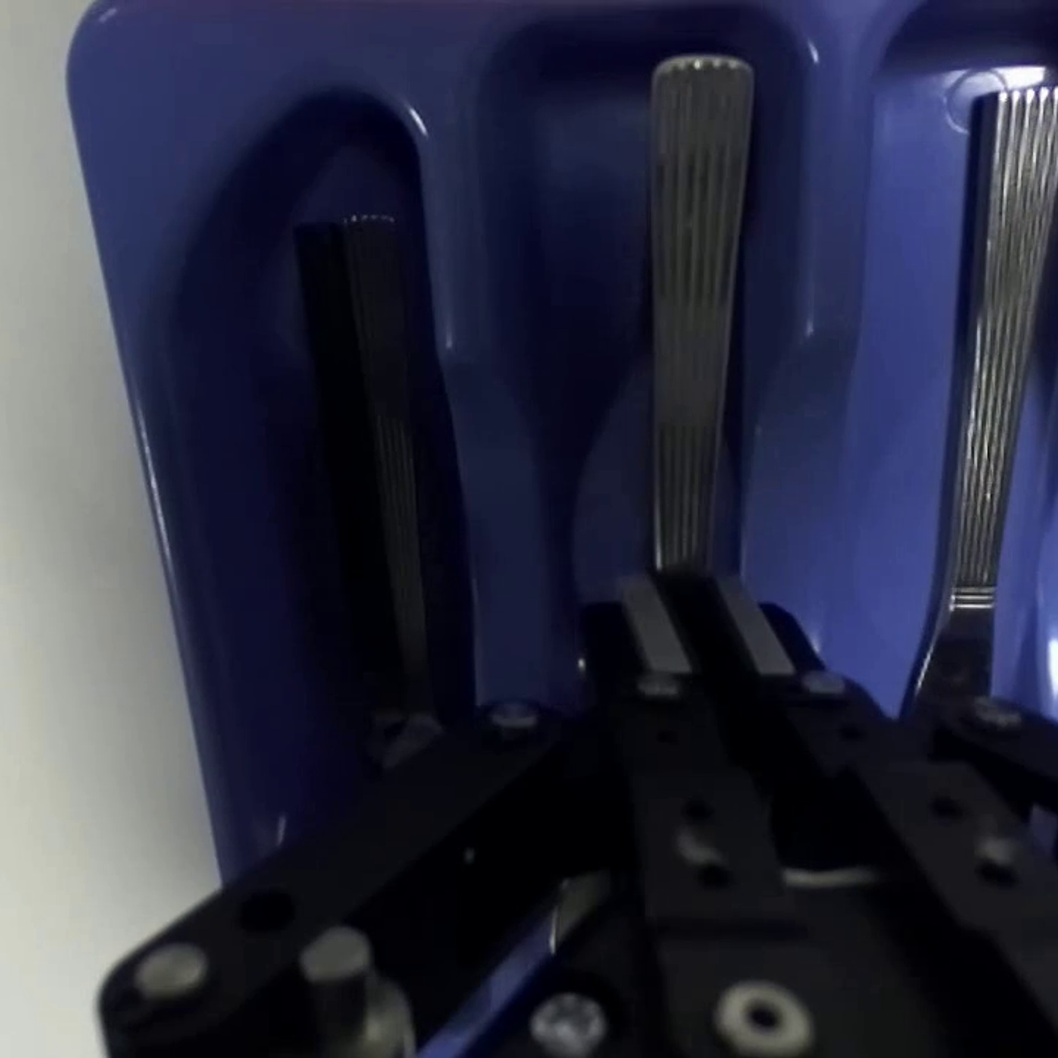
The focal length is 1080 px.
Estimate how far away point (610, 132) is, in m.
0.225
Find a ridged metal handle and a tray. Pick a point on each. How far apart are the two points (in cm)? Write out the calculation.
Ridged metal handle: pixel (1023, 115), depth ≈ 20.7 cm
Tray: pixel (272, 112), depth ≈ 19.9 cm
Offset across the image ≈ 14.3 cm
Depth offset = 20.7 - 19.9 = 0.8 cm
Distance = sqrt(offset across the image^2 + depth offset^2) = sqrt(14.3^2 + 0.8^2) = 14.3 cm
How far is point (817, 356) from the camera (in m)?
0.203
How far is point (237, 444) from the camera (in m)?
0.242
